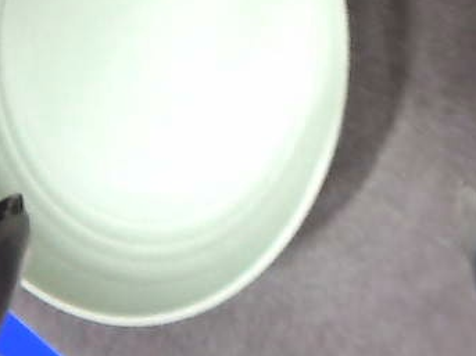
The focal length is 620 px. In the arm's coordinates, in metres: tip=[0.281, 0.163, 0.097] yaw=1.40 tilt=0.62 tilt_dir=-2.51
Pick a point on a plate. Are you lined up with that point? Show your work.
Plate: at (135, 38)
Where the gripper would land, going straight down: (364, 179)
Gap right in the picture ≈ -0.091 m
Gap up in the picture ≈ 0.050 m
Picture right, in the arm's axes = (cos(yaw), sin(yaw)) = (cos(1.40), sin(1.40)) = (0.170, 0.985)
Picture up, in the arm's axes = (-sin(yaw), cos(yaw)) = (-0.985, 0.170)
Move = gap right × picture right + gap up × picture up = -0.091 × (0.170, 0.985) + 0.050 × (-0.985, 0.170) = (-0.065, -0.081) m
Target = tip + move = (0.281, 0.163) + (-0.065, -0.081) = (0.216, 0.082) m
Length of the move = √((-0.065)² + (-0.081)²) = 0.104 m
Lined up (within 0.02 m)? 0.104 ≥ 0.02, so no
